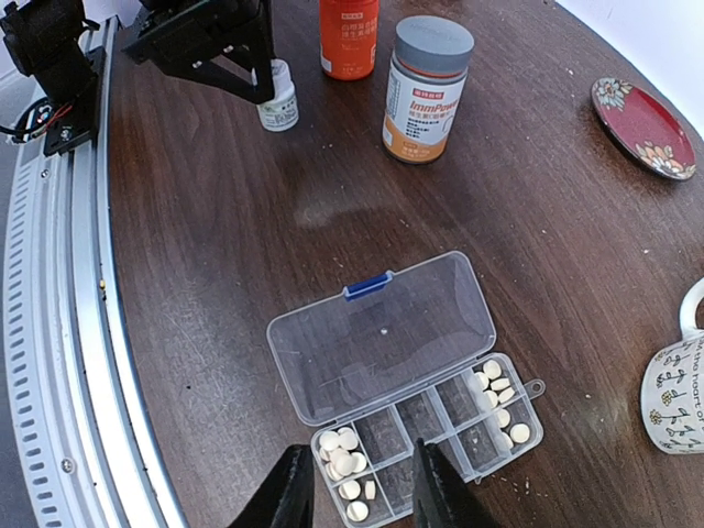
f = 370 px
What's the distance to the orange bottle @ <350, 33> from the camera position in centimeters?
About 28.4 centimeters.
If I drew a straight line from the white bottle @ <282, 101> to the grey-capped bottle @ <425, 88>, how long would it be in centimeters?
Roughly 10.0 centimeters in a straight line.
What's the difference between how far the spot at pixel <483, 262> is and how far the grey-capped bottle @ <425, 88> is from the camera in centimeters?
Something like 3.7 centimeters.
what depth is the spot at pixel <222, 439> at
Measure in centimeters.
It's roughly 20.0 centimeters from the lens.
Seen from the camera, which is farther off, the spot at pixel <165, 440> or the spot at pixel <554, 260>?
My answer is the spot at pixel <554, 260>.
